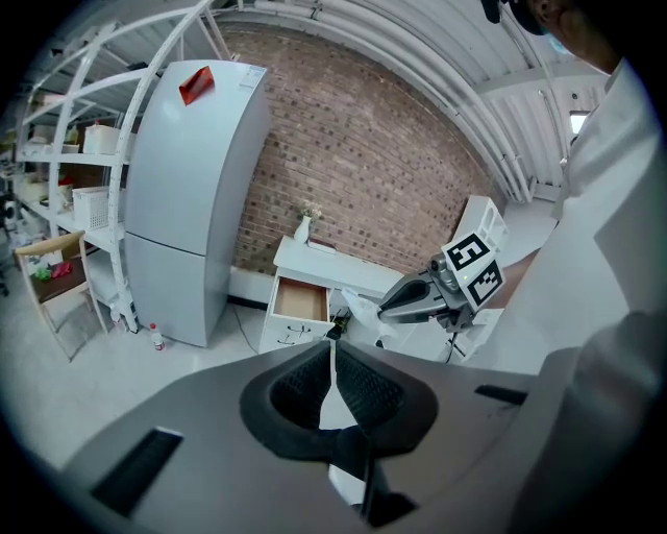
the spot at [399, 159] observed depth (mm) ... 1287
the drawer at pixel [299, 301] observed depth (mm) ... 952
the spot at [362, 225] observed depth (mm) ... 1472
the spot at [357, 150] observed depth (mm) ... 1188
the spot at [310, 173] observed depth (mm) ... 1185
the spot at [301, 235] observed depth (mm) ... 1262
